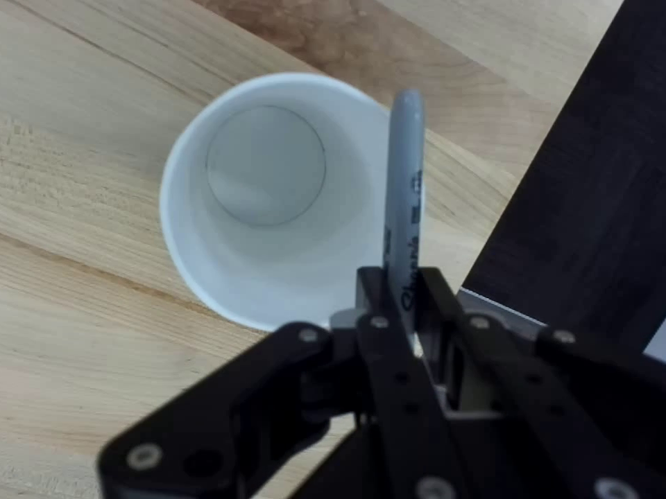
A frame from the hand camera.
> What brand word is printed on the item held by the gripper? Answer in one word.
Sharpie
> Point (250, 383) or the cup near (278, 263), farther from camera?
cup near (278, 263)
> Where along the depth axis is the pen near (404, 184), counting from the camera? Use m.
0.157
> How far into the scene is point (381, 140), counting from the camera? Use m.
0.185
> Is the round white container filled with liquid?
No, the container is empty.
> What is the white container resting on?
A wooden surface
